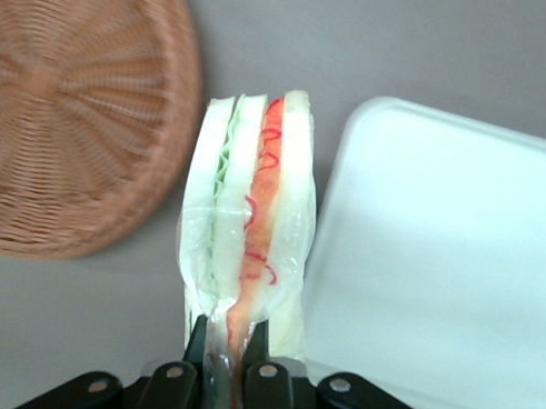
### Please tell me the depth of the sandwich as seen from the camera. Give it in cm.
~15.3 cm.

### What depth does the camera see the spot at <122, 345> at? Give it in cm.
~42.2 cm.

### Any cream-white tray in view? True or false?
True.

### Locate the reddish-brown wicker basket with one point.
<35, 83>

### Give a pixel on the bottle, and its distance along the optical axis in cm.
Not found.

